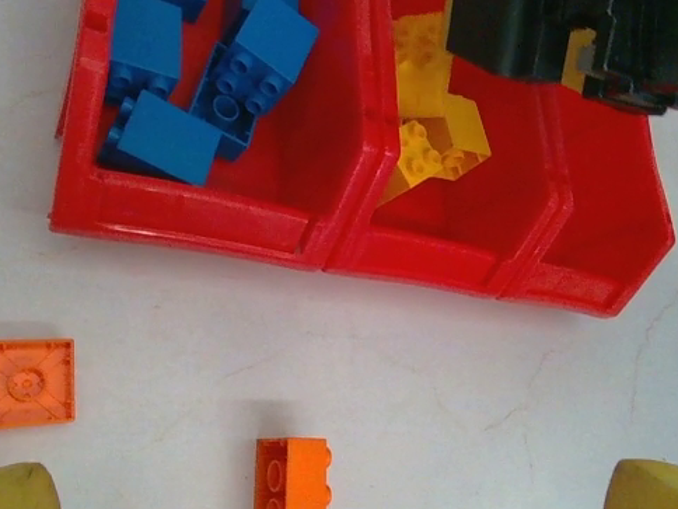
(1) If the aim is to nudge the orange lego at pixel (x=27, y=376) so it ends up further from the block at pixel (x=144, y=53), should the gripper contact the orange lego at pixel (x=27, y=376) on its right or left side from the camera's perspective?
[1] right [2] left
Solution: 1
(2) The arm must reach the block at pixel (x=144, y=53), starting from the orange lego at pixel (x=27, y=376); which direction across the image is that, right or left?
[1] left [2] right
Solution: 2
